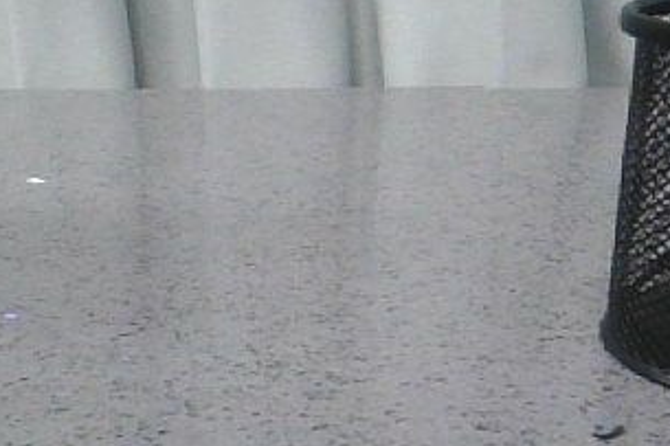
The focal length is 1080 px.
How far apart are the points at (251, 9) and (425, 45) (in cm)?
10.8
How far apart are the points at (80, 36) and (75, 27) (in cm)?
0.6
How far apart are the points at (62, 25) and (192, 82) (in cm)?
9.2
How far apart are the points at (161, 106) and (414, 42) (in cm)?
17.6
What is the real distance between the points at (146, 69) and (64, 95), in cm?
6.5
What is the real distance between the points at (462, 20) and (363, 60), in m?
0.09
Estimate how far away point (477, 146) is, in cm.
68.1
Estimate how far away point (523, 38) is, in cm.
65.4
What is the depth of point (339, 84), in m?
0.68
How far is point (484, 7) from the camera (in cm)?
65.0
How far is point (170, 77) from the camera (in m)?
0.71
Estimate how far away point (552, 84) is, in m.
0.67
